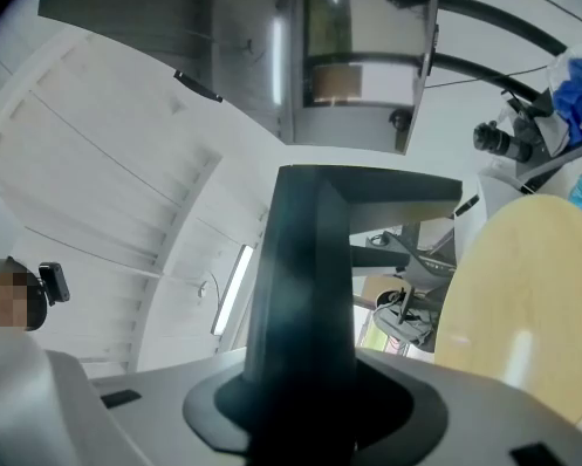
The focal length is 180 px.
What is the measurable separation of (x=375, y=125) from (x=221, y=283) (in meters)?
2.477

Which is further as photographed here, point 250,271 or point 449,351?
point 250,271

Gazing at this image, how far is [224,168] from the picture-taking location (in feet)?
6.298

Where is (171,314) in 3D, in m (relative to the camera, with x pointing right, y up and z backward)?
(-1.379, -0.870, -1.700)

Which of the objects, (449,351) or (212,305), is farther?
(212,305)

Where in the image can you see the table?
[535, 300]

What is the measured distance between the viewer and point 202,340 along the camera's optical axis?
2131 mm

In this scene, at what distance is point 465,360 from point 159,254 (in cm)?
211.0

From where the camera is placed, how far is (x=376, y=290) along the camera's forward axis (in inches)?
79.64

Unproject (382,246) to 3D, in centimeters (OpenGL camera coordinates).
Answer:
(61.5, -8.2, -108.3)

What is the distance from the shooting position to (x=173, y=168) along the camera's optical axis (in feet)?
4.937

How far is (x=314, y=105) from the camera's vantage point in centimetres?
57.5

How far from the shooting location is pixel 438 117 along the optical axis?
0.611m

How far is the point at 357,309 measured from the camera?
2382 mm

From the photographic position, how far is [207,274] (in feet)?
6.997

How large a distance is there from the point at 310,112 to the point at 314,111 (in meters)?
0.020

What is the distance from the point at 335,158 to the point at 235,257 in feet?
6.401

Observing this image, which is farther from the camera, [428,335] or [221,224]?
[221,224]
